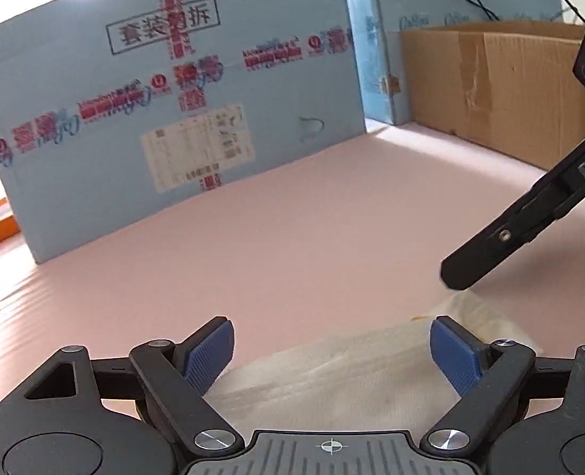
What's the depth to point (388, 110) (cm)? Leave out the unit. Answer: 55.2
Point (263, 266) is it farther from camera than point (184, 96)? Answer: No
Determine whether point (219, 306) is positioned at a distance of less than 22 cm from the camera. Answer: No
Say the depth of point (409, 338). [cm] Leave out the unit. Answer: 20.3
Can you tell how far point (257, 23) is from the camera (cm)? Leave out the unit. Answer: 42.0
